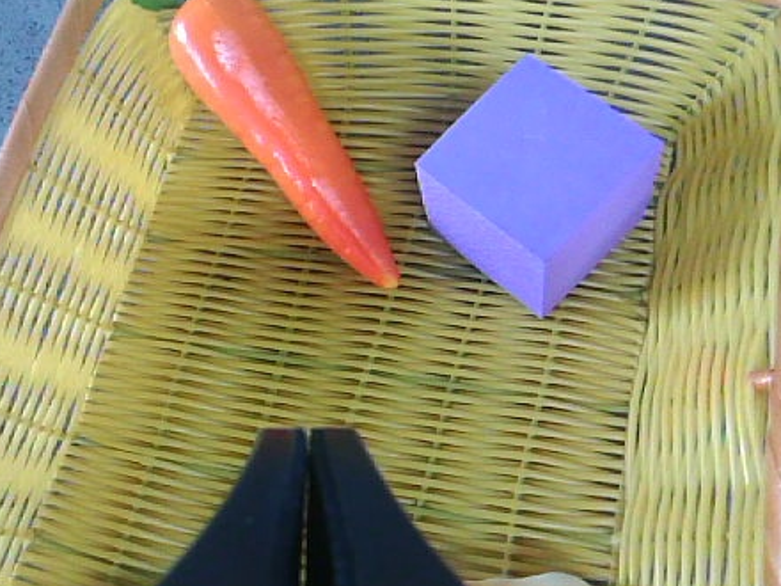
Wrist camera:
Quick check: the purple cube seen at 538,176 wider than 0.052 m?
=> Yep
